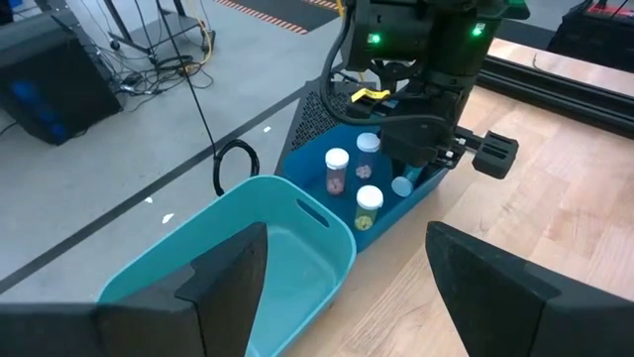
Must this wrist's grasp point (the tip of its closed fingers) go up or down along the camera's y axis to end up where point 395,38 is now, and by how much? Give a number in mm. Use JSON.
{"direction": "up", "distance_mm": 135}

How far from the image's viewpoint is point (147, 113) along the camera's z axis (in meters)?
2.028

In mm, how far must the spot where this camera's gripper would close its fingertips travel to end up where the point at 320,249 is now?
248

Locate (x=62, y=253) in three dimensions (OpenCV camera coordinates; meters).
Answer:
(-1.117, 0.313, 1.382)

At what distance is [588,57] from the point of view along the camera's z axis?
5.441ft

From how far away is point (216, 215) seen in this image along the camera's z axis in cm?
32.5

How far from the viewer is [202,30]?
2566mm

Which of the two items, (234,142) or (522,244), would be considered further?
(234,142)

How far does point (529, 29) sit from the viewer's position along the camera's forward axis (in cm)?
227.6

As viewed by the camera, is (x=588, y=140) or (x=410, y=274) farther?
(x=588, y=140)

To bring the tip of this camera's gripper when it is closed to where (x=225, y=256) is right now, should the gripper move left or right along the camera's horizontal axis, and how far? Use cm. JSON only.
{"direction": "left", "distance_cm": 3.3}

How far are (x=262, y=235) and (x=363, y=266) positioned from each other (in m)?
0.271

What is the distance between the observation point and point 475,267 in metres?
0.078

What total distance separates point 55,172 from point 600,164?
88.30 inches

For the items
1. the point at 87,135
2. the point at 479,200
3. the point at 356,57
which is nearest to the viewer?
the point at 356,57

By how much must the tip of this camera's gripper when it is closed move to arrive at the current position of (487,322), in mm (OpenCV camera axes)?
(29, 14, -35)

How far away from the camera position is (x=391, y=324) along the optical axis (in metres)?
0.308

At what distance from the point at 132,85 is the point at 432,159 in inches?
96.18

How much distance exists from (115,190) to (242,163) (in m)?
0.655

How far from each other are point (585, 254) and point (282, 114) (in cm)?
171.8

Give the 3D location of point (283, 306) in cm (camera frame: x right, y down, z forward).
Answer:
(-3.6, 12.6, 32.3)

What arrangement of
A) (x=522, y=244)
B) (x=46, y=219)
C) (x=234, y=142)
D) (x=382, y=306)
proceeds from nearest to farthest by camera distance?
(x=382, y=306) < (x=522, y=244) < (x=234, y=142) < (x=46, y=219)

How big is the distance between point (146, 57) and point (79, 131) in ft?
2.677

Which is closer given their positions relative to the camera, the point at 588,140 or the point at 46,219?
the point at 588,140

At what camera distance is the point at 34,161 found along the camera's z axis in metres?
1.810

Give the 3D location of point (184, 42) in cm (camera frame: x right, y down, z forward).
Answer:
(-110.5, -114.2, 261.3)

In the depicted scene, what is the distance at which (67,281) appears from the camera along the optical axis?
1292 mm
